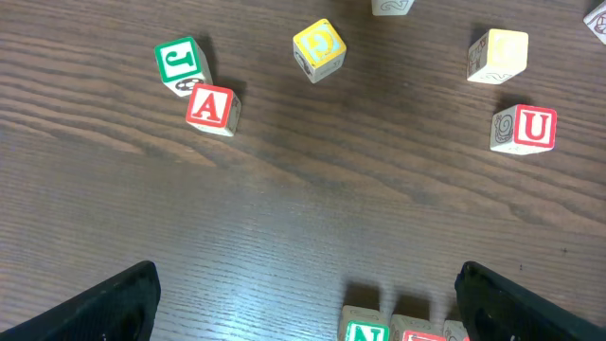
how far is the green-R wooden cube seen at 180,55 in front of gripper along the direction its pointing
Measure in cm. 17.0 cm
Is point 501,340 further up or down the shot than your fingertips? down
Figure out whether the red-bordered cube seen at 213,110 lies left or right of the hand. left
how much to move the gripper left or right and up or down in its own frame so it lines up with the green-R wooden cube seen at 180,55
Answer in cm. left by 9.2 cm and up by 5.0 cm
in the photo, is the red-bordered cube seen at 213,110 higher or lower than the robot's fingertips higher
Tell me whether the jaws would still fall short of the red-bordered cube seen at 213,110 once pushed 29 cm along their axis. no
